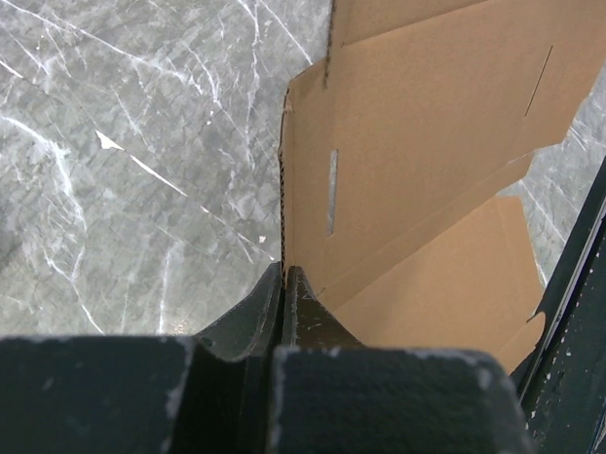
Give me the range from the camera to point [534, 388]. 13.7 in
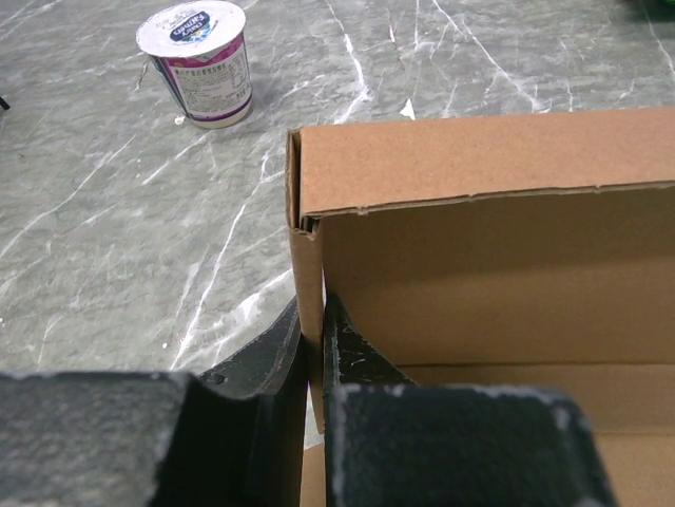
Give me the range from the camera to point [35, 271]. 9.8 in
